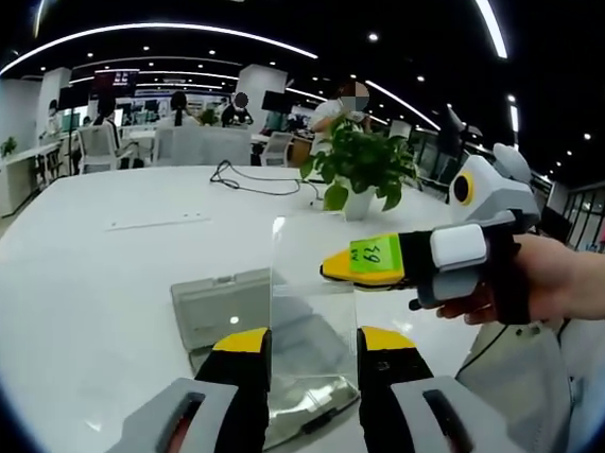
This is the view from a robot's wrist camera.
How far is the spot at <201, 91> from me, looking through this camera? Roughly is fine.
About 16 ft.
Checking: how far is the spot at <209, 92> from my camera right now? Roughly is fine.
About 16 ft.
Compute the depth of the spot at <459, 127> in camera coordinates. Roughly is fine.
About 5 ft.
